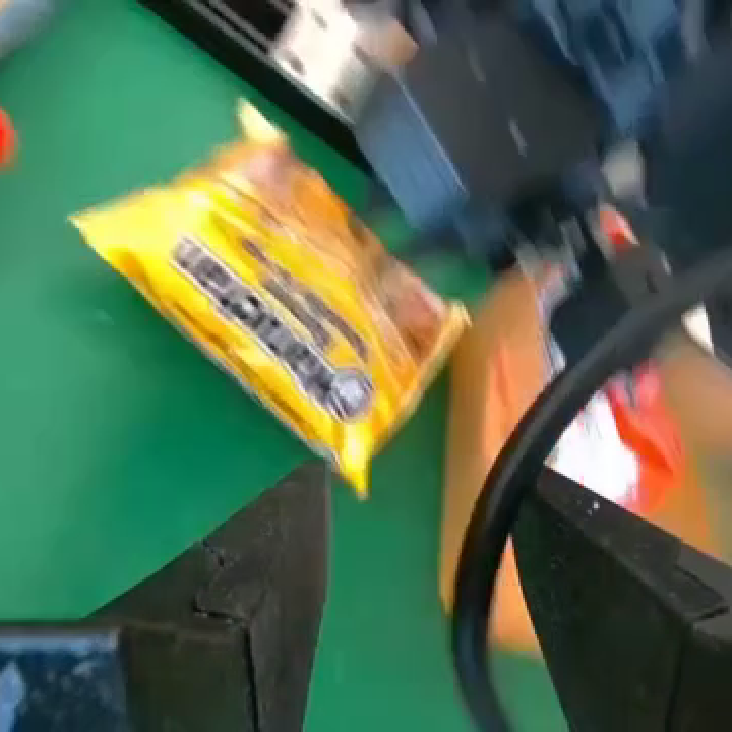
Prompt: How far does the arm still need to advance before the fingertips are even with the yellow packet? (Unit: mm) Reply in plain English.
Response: In the pointing direction, the distance still to close between the jaws and the yellow packet is 143 millimeters.

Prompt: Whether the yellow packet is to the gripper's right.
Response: no

